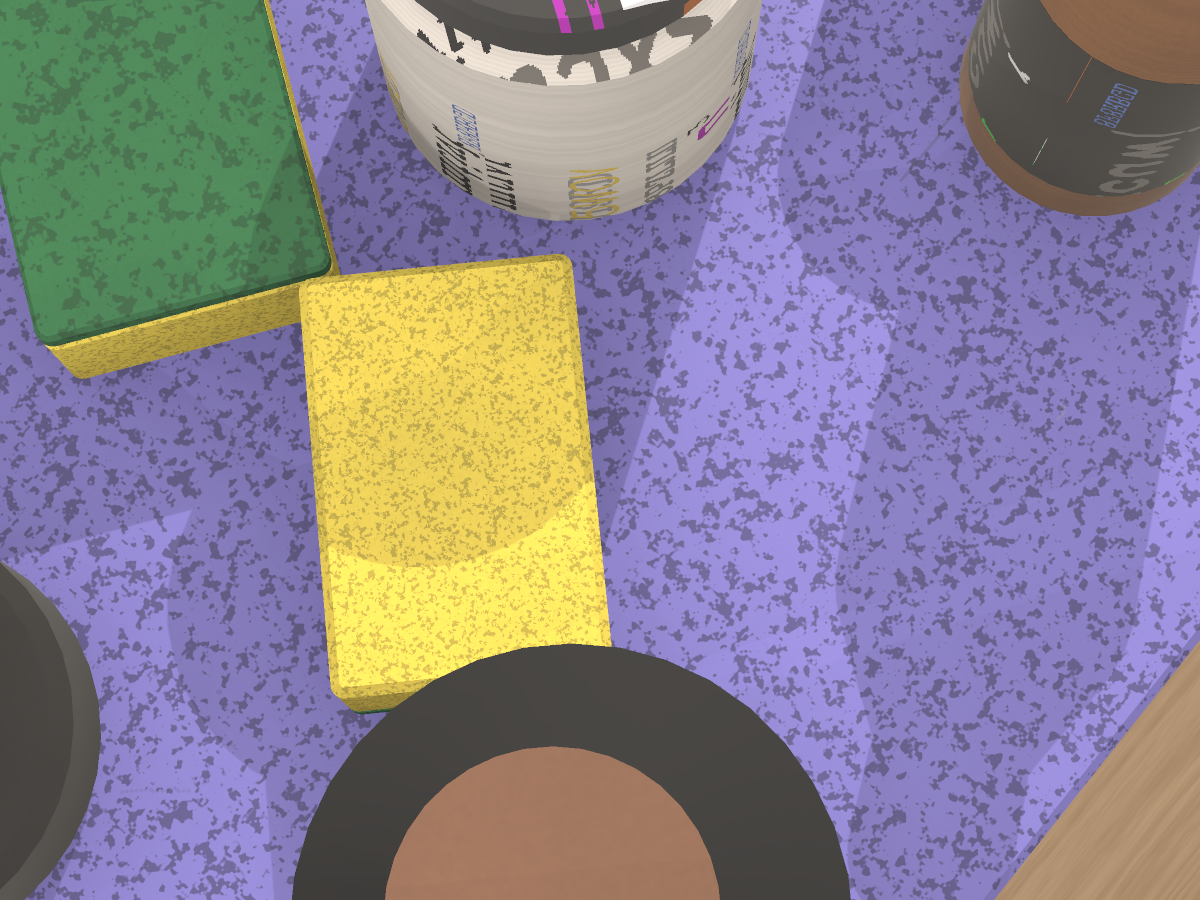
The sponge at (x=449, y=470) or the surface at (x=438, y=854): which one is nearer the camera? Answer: The surface at (x=438, y=854).
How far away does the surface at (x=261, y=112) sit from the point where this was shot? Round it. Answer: Approx. 51 cm.
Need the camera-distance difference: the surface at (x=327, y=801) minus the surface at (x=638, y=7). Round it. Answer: Approx. -10 cm.
